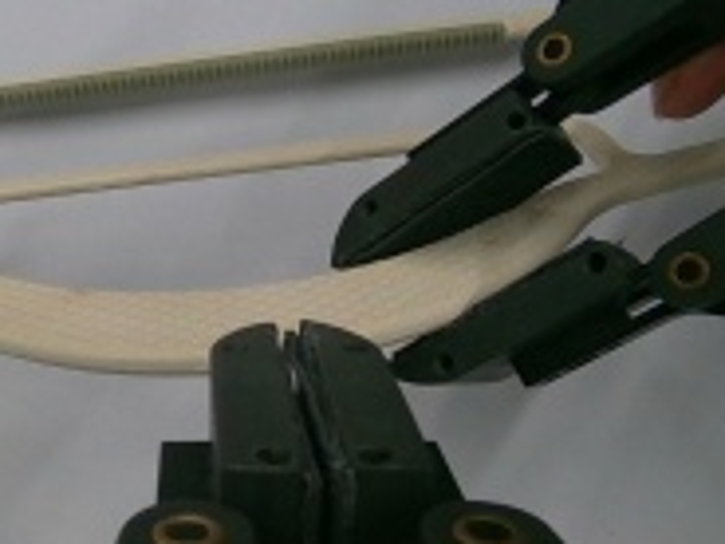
The surface at [21, 136] is at a depth of 21.7 cm.
The surface at [65, 325] is at a depth of 12.8 cm.
The surface at [663, 254] is at a depth of 13.2 cm.
The surface at [214, 246] is at a depth of 20.8 cm.
The surface at [258, 262] is at a depth of 20.8 cm.
The surface at [683, 439] is at a depth of 19.8 cm.
